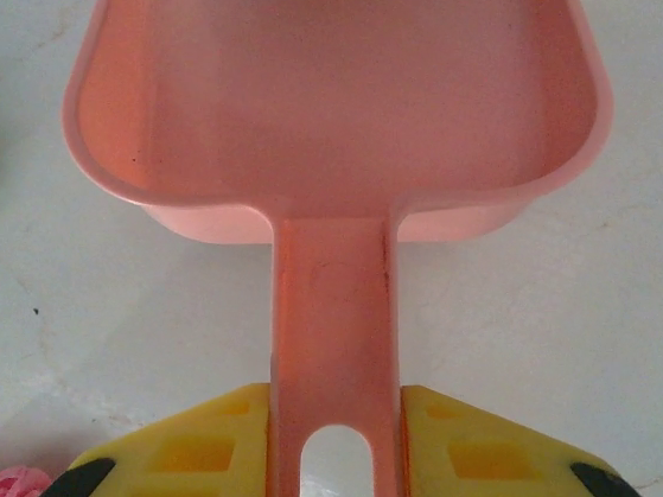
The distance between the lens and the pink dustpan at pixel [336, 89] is 13.8 centimetres.
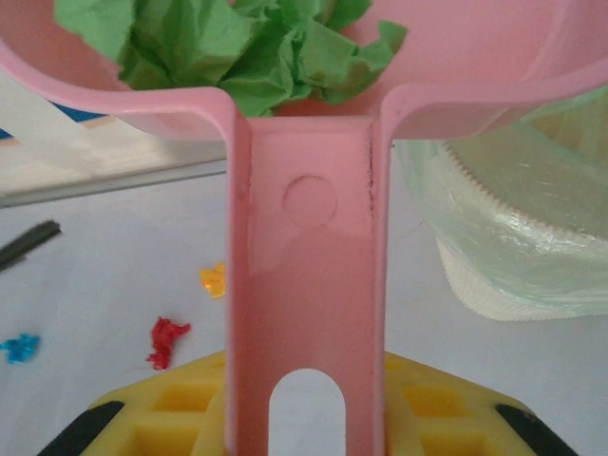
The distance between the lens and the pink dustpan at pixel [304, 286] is 6.6 centimetres.
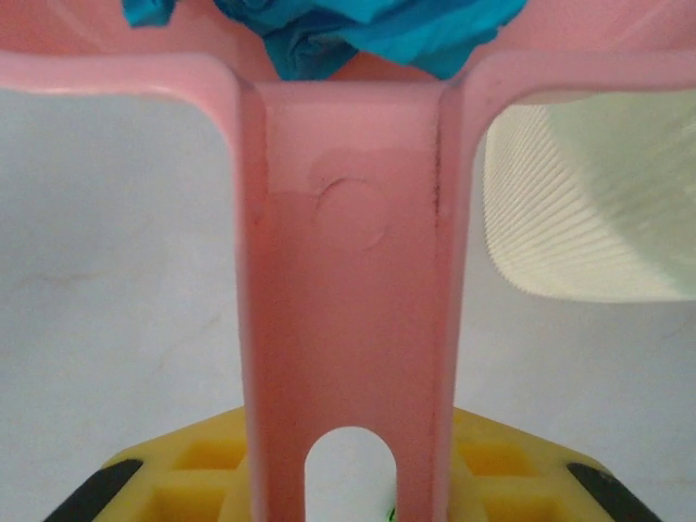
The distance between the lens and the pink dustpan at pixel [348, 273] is 5.4 centimetres.
